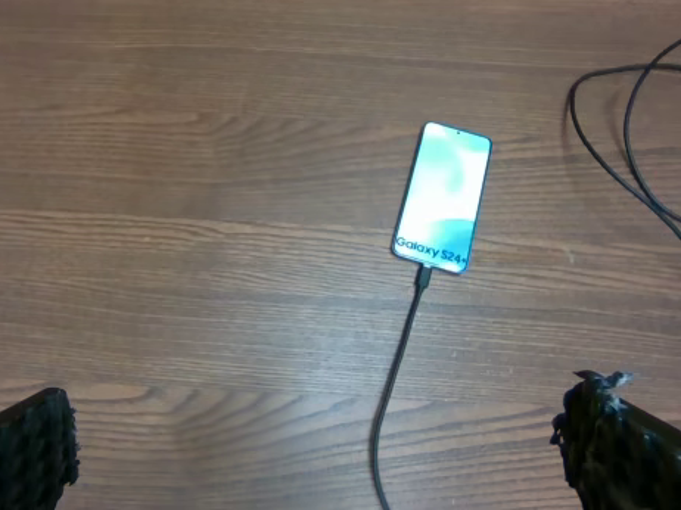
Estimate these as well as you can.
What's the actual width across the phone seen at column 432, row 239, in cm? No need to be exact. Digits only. 8
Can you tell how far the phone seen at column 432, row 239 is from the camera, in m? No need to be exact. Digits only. 0.47
